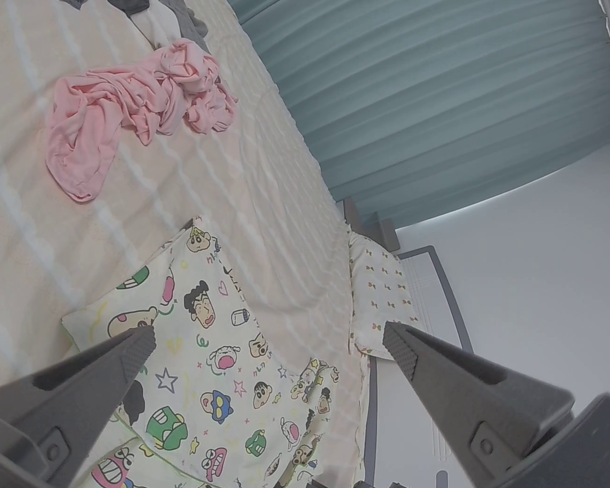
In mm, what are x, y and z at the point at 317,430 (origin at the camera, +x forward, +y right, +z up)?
(460, 39, -396)

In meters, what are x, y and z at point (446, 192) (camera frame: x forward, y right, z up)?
(1.584, 1.002, 0.331)

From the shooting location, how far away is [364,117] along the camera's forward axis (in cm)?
128.5

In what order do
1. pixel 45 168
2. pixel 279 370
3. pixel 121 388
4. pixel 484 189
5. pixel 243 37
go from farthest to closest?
pixel 484 189, pixel 243 37, pixel 279 370, pixel 45 168, pixel 121 388

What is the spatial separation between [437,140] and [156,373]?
1659mm

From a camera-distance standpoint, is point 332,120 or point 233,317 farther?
point 332,120

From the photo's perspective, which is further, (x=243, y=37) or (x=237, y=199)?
(x=243, y=37)

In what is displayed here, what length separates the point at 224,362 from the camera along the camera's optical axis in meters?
0.311

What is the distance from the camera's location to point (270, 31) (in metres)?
1.002

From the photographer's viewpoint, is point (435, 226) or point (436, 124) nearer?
point (436, 124)

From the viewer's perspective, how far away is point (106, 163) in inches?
8.13

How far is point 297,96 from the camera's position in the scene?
1.234m

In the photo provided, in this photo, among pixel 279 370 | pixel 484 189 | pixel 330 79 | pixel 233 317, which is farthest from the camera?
pixel 484 189

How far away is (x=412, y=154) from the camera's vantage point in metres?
1.407

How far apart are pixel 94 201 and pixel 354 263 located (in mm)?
1099

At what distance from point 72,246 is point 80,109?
0.480 ft

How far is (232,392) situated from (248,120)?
2.019 feet

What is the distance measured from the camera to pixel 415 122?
4.175 ft

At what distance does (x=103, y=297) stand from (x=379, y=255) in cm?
125.3

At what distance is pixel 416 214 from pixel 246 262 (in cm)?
159.0

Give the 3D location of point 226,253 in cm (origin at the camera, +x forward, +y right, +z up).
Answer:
(38.1, -12.6, -1.7)

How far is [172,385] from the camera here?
0.230 m

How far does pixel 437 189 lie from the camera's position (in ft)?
5.199
